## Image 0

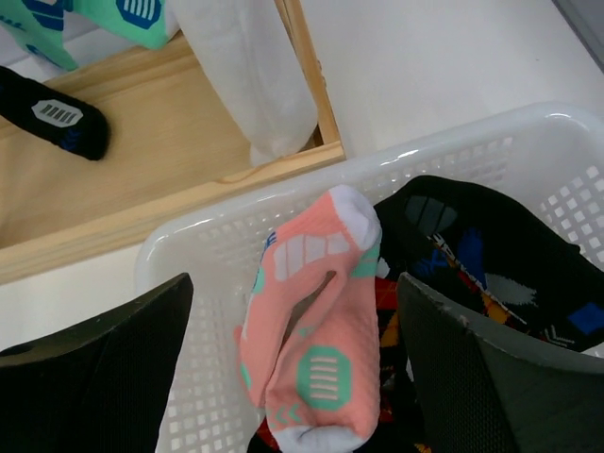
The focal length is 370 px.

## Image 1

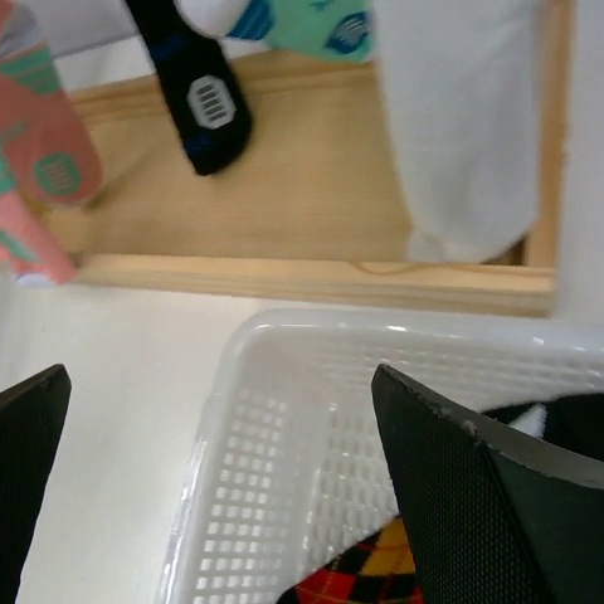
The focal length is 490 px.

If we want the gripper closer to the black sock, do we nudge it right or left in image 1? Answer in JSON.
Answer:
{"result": "left"}
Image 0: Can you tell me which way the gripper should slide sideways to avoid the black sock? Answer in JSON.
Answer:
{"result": "right"}
